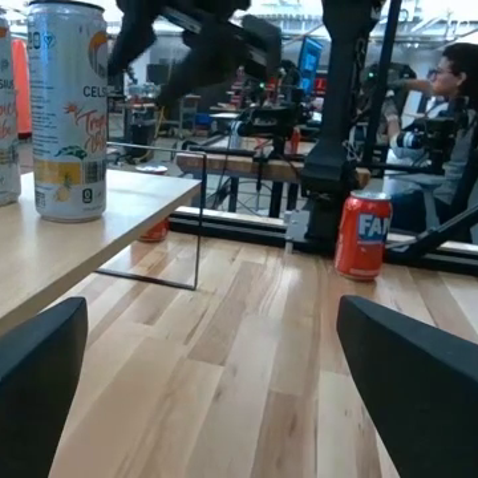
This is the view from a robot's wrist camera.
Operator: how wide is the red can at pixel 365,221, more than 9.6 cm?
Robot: No
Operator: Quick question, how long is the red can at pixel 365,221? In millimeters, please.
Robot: About 126 mm
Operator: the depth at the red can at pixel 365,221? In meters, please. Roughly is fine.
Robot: About 0.61 m
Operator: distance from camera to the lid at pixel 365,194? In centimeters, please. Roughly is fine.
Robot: About 63 cm
